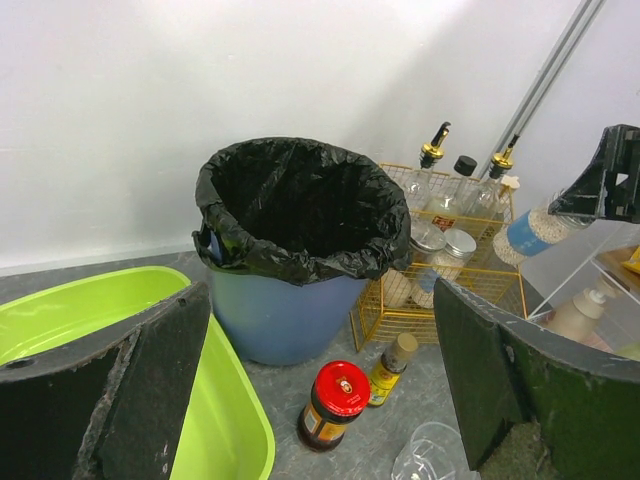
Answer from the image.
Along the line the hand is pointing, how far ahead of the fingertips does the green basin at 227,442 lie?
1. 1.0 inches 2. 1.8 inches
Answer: 2.
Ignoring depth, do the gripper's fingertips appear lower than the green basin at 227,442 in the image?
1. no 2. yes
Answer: 1.
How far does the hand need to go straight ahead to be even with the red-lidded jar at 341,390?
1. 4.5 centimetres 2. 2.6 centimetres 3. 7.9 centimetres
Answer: 3.
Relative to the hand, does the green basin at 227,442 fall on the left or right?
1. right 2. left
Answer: 2.
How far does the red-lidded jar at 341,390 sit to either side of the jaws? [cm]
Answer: 2.0 centimetres right
